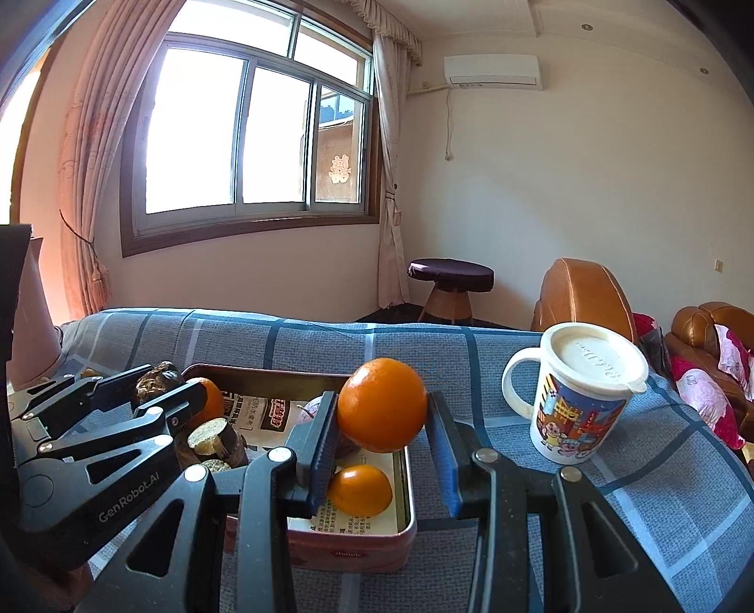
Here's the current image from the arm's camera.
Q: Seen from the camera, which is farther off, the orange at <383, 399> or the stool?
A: the stool
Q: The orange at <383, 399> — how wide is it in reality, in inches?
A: 1.3 inches
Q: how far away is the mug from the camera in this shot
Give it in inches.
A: 6.7 inches
